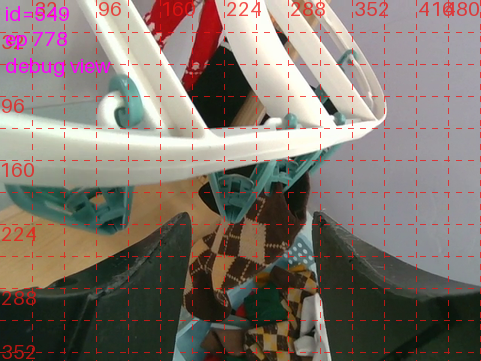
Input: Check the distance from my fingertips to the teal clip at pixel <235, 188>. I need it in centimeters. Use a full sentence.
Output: From the fingertips, the distance to the teal clip at pixel <235, 188> comes to 2.1 centimetres.
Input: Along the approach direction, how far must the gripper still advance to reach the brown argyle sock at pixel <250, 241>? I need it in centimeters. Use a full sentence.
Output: Looking down the gripper's axis, the fingertips are behind the brown argyle sock at pixel <250, 241> by 3.6 centimetres.
